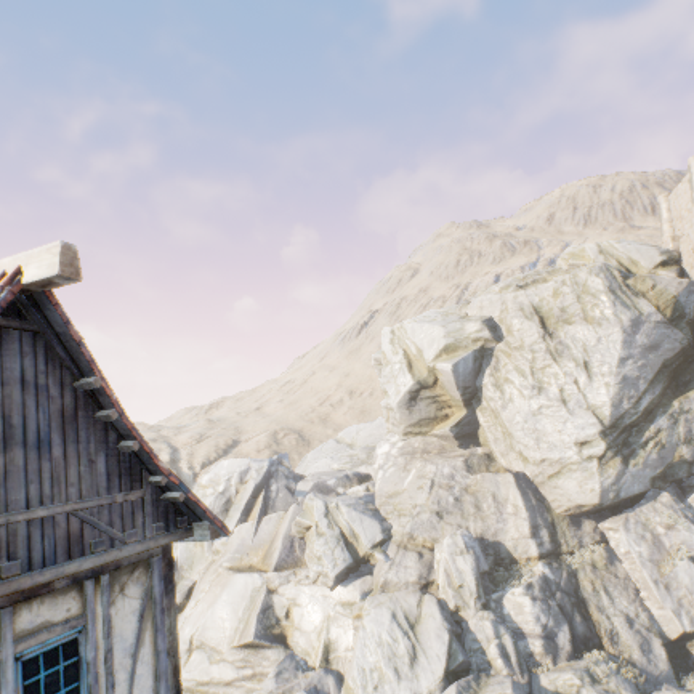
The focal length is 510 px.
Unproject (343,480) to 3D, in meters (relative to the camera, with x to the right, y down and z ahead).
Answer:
(-0.16, 9.07, 33.84)

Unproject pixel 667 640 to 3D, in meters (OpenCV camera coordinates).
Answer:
(15.38, 14.09, 22.87)

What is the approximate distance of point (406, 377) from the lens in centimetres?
3552

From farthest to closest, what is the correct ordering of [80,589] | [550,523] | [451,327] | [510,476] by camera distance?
[451,327] > [510,476] > [550,523] > [80,589]

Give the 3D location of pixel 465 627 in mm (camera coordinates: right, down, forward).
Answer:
(5759, 13618, 23498)

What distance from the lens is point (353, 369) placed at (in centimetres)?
7280

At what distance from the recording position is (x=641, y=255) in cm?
3240

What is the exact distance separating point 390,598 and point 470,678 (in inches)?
230

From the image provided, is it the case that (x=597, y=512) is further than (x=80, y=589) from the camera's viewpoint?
Yes

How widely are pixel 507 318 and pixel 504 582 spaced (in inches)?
653

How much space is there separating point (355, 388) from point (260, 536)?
36.7 m

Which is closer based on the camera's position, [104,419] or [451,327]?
[104,419]

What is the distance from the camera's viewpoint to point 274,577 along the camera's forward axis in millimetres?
27800

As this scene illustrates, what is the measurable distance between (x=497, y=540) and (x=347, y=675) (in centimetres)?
1043

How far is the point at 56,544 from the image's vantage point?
497 cm

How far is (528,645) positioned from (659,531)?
378 inches

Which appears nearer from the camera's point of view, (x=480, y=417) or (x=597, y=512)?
(x=597, y=512)

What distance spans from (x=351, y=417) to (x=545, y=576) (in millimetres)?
35904

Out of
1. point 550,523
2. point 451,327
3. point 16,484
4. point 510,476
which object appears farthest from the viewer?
point 451,327

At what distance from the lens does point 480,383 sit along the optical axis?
3285 cm

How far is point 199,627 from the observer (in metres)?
26.2

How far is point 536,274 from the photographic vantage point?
120 feet

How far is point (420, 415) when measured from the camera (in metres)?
34.8
